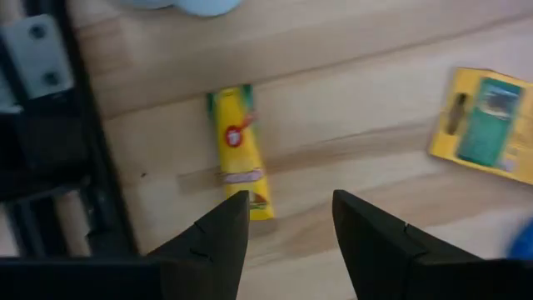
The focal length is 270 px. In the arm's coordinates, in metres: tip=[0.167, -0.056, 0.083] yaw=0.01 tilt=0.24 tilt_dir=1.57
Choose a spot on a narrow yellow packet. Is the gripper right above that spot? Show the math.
Narrow yellow packet: pixel (236, 154)
Going straight down, the gripper lands at: (282, 164)
Gap right in the picture ≈ -0.033 m
Gap up in the picture ≈ 0.009 m
Picture right, in the arm's axes = (cos(yaw), sin(yaw)) = (cos(0.01), sin(0.01)) = (1.000, 0.010)
Picture up, in the arm's axes = (-sin(yaw), cos(yaw)) = (-0.010, 1.000)
Move = gap right × picture right + gap up × picture up = -0.033 × (1.000, 0.010) + 0.009 × (-0.010, 1.000) = (-0.033, 0.009) m
New position = tip + move = (0.167, -0.056) + (-0.033, 0.009) = (0.134, -0.047) m
Distance to move = √((-0.033)² + 0.009²) = 0.034 m
Lined up (within 0.02 m)? 0.034 ≥ 0.02, so no
